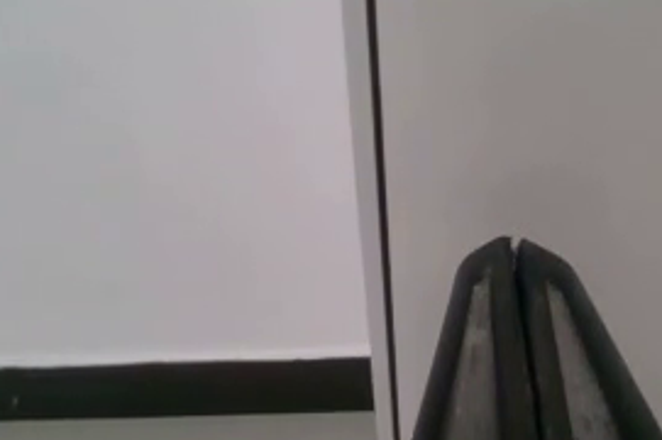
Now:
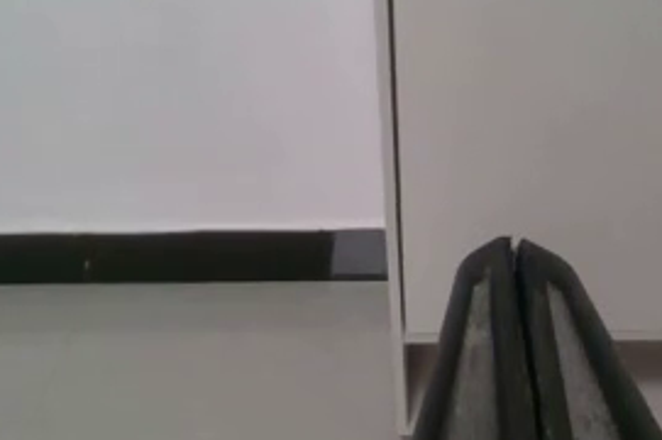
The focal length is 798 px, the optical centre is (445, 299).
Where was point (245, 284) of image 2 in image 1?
[207, 422]
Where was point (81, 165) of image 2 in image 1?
out of view
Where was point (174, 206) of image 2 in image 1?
[116, 337]
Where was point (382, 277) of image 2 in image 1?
[374, 411]
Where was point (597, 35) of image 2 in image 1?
out of view
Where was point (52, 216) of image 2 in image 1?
out of view
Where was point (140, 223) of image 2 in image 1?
[75, 356]
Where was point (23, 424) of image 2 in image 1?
out of view
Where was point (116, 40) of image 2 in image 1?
[28, 149]
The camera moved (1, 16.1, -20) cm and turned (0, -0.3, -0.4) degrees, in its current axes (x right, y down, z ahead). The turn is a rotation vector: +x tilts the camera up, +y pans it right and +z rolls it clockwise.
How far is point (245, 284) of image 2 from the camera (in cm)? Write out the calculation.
Same point in image 1: (207, 422)
Lens distortion: small
Corrected for the turn = (207, 422) rotated by (0, 0.3, 0.4) degrees = (211, 420)
Disparity in y = 420 − 284 = 136 px
Pixels from centre = 420 − 299 = 121 px
Depth = (focal length × move down − pixels from centre × move ahead) / disparity = (798 × 16.1 − 121 × (-20)) / 136 = (12847.8 − (-2420)) / 136 = 15267.8 / 136 = 112.3 cm
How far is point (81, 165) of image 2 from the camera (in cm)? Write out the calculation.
Same point in image 1: out of view, so can't triangulate
Depth ≈ 101.1 cm
